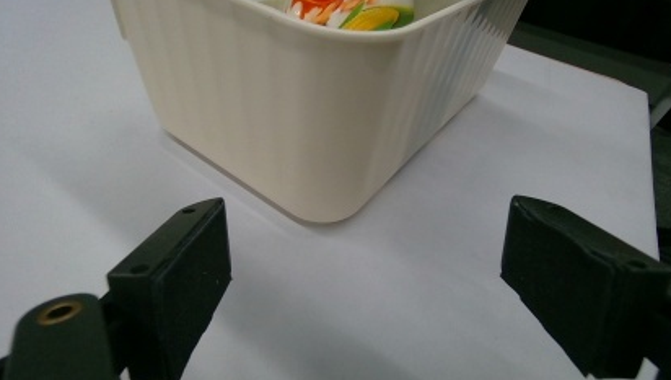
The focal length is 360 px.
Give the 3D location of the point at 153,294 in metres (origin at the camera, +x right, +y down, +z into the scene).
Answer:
(-0.031, 0.018, 0.061)

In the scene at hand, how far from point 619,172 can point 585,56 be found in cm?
156.3

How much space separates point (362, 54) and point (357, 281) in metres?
0.09

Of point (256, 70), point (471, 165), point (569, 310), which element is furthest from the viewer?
point (471, 165)

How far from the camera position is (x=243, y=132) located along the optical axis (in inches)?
5.65

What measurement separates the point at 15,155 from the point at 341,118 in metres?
0.17

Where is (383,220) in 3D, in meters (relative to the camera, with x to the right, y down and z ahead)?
(0.024, 0.015, 0.176)

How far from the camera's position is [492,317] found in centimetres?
14.6

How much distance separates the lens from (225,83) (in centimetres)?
13.0

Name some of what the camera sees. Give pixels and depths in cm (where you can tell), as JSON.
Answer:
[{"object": "food pouch", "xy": [350, 10]}, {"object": "cream ribbed bin", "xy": [318, 118], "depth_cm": 11.4}]

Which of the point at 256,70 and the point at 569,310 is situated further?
the point at 256,70

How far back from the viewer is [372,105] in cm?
11.3

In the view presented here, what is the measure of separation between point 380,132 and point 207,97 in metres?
0.07

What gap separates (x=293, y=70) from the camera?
105 millimetres

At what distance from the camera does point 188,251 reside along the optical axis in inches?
2.83

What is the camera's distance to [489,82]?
0.31 metres

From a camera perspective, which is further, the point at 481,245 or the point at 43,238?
the point at 481,245

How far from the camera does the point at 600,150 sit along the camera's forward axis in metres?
0.25
